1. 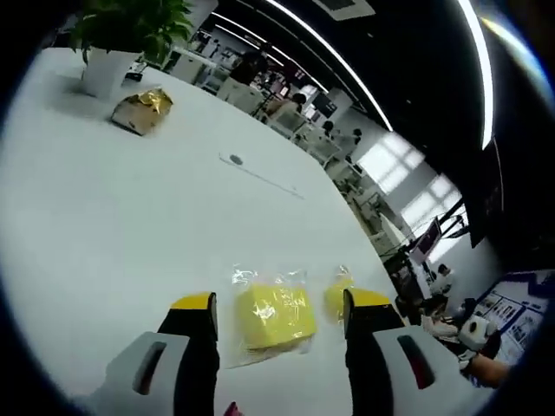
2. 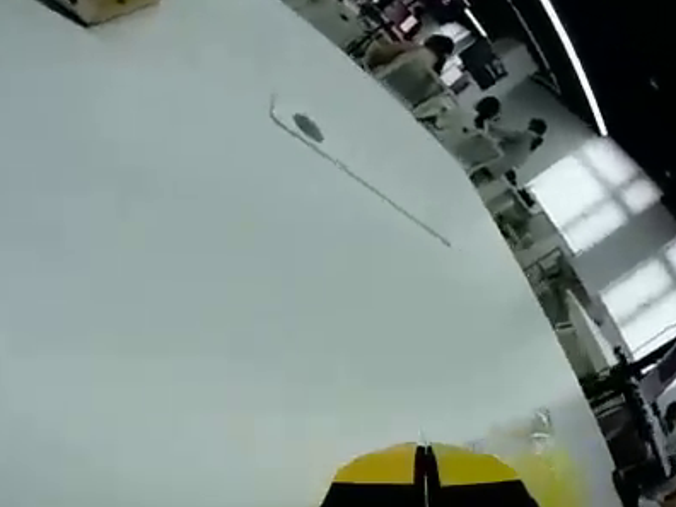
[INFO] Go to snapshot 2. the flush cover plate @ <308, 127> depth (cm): 36.3
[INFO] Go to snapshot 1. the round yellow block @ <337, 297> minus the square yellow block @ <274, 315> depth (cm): 11.7
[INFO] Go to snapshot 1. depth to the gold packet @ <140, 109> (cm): 23.6
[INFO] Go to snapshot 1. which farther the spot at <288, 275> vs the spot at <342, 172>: spot at <342, 172>
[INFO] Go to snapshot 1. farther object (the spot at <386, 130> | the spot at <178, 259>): spot at <386, 130>
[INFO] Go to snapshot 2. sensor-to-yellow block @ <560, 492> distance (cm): 18.8
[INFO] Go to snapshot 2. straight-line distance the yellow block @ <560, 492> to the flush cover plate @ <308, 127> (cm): 40.6
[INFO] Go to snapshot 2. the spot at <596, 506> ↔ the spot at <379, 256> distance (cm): 44.7
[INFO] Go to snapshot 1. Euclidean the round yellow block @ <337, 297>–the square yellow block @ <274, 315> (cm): 16.7
